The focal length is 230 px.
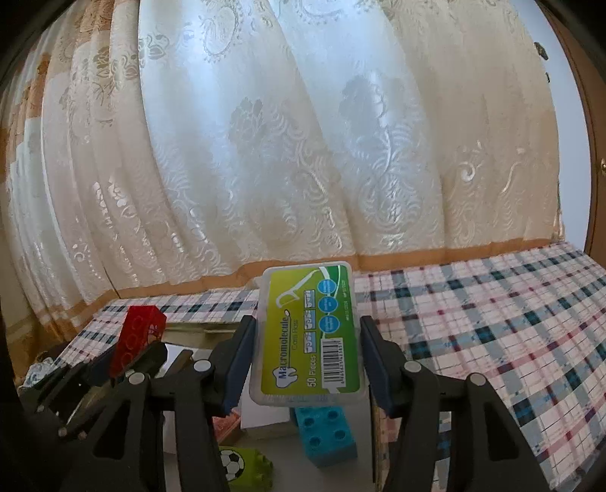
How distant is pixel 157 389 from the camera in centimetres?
6.2

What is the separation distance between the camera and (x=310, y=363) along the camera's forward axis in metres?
0.094

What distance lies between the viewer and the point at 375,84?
22.8cm

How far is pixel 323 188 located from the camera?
30.6 cm

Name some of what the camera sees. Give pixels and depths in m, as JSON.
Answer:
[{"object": "checked tablecloth", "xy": [492, 326], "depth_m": 0.198}, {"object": "red brick", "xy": [136, 339], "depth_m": 0.131}, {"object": "teal brick", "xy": [326, 433], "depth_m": 0.116}, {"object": "green label", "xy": [309, 339], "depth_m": 0.102}]

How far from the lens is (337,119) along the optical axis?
26.9 centimetres

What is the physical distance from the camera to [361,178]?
301mm

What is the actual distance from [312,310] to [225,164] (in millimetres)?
317

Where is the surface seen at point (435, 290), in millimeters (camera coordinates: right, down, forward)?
(182, 41, 289)

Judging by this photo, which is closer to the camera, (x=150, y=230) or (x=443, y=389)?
(x=443, y=389)

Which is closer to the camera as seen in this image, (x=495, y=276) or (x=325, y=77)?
(x=325, y=77)

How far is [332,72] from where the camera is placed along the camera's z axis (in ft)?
0.763

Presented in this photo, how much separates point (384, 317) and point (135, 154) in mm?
468

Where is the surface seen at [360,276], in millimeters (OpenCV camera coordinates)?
(88, 26, 362)

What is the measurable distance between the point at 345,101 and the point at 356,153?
0.247 ft

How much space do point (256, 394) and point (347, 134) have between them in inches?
12.01

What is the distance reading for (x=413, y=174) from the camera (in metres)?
0.279

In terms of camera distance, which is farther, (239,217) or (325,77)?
(239,217)
